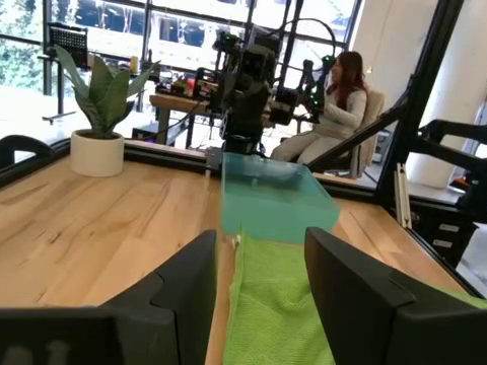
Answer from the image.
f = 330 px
TCP to the green towel seen at x=277, y=335 along tool axis = 15.6 cm.
in-plane offset from the gripper's centerline to the green towel seen at x=277, y=335 = Right 3.7 cm / down 19.2 cm.
